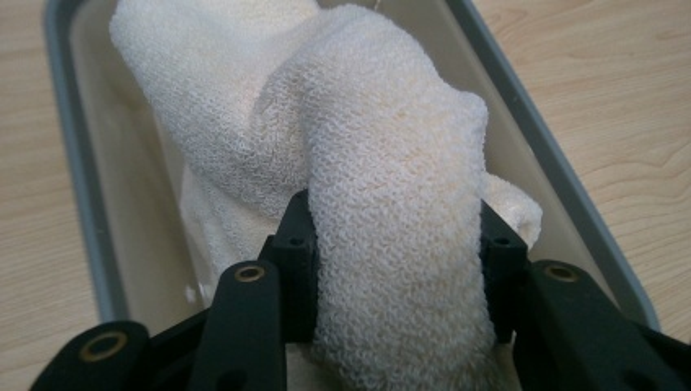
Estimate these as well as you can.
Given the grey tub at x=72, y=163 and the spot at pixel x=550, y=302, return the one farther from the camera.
grey tub at x=72, y=163
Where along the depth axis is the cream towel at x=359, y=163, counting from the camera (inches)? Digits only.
3.3
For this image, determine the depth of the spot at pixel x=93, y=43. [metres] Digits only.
0.175
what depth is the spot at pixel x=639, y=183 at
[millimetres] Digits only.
258
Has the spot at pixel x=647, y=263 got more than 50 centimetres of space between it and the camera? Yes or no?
No.
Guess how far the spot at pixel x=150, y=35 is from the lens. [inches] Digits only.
4.4
